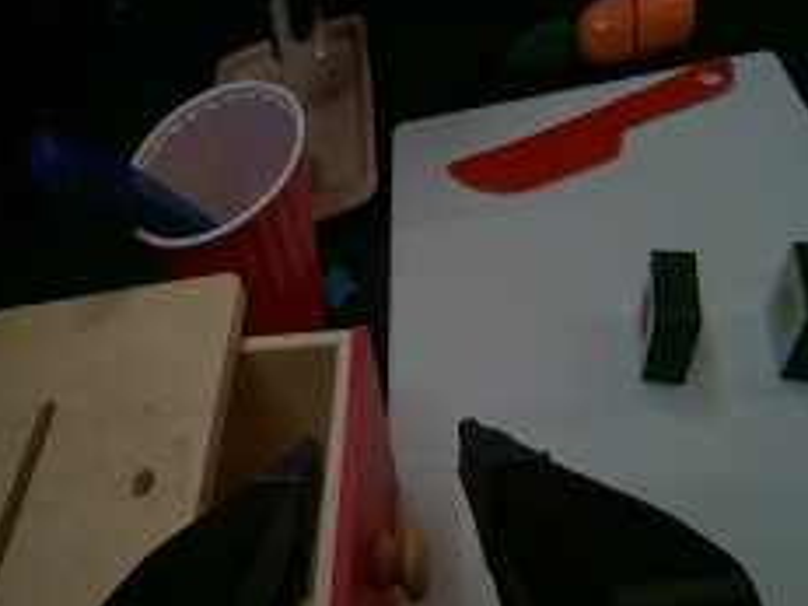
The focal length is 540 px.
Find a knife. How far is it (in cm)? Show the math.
Pixel: (585, 141)
Edge pixels: (470, 185), (733, 80)
Size in pixels = sqrt((733 - 470)^2 + (185 - 80)^2) = 283 px
True size: about 17.6 cm
Distance from the camera = focal length * true size / size in pixels = 540 * 17.6 / 283 = 33.6 cm
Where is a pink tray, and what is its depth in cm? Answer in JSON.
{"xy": [334, 92], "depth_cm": 43.9}
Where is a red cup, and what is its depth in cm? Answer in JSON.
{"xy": [232, 152], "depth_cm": 30.1}
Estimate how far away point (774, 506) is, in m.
0.224
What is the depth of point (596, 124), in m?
0.353
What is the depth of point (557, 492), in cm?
9.9
